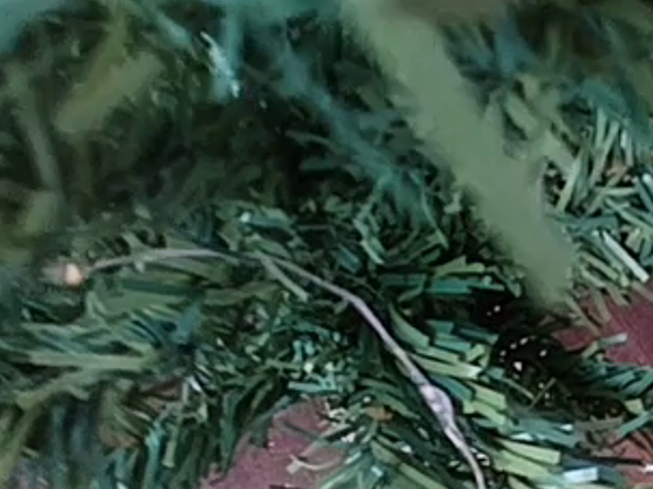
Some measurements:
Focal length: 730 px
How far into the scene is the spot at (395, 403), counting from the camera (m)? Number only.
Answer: 0.132
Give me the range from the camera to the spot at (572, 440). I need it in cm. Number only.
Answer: 11.5
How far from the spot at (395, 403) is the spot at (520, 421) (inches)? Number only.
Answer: 1.0
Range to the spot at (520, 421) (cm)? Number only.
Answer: 11.8
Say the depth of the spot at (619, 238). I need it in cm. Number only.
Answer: 13.4
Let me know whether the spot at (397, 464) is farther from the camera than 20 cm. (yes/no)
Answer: no
